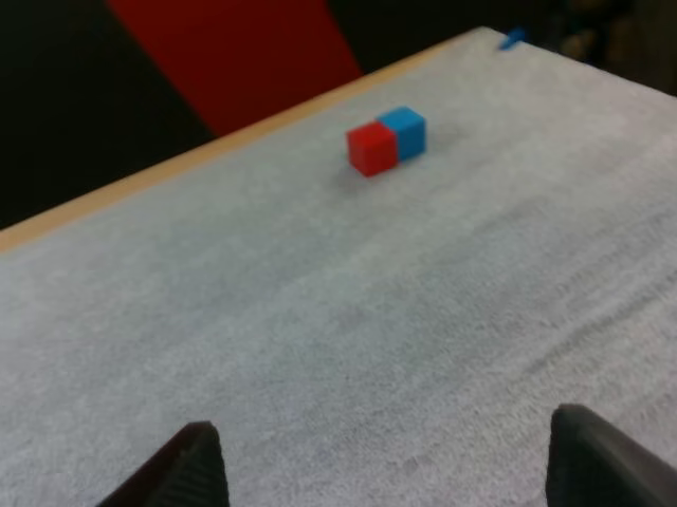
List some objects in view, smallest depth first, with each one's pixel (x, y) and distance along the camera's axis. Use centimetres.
- red cube: [372, 146]; 66.3 cm
- blue cube: [409, 127]; 68.0 cm

